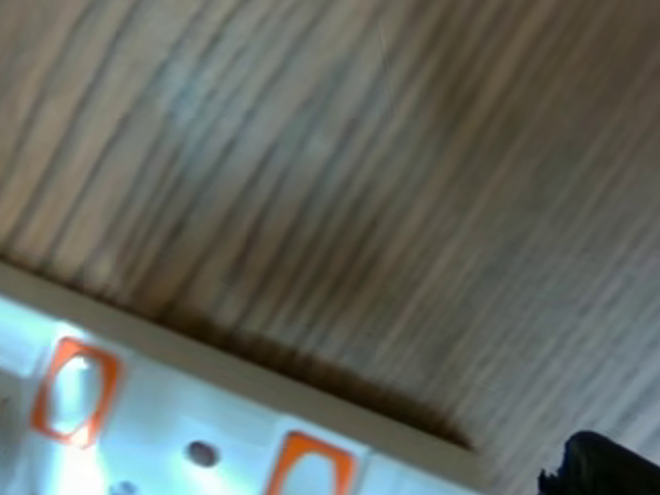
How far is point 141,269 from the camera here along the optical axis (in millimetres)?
157

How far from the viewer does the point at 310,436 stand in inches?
5.61

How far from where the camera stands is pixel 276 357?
16.0 cm

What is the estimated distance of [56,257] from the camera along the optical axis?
157 mm

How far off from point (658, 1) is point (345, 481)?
11.5 centimetres

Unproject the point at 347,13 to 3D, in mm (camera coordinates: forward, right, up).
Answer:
(140, 3, 50)

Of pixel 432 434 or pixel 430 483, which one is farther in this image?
pixel 432 434

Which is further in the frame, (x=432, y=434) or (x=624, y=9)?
(x=432, y=434)

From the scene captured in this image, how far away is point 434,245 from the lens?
0.496 feet

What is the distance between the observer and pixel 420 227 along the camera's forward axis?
150 millimetres

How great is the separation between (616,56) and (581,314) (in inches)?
2.16

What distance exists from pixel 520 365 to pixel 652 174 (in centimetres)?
4.9

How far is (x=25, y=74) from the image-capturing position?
147 mm

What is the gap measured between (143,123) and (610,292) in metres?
0.110

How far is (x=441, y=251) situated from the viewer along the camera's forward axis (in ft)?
0.497

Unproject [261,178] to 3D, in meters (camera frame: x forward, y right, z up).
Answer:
(0.150, -0.016, 0.016)

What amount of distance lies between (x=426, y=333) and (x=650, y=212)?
0.174ft

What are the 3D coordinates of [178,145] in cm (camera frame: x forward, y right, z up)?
(14.9, -3.5, 2.4)

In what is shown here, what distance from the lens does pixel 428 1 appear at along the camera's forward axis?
139 millimetres
